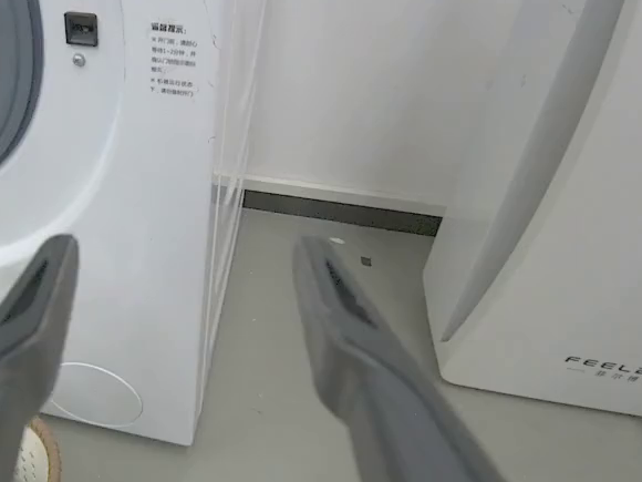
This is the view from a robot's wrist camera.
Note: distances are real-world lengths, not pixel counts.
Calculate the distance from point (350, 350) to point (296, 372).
684 mm.
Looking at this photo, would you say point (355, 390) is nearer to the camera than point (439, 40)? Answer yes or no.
Yes.
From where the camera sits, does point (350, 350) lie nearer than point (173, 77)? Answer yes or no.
Yes.
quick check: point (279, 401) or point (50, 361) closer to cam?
Point (50, 361).
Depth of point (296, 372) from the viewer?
753 mm.
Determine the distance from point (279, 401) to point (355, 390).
655 mm.
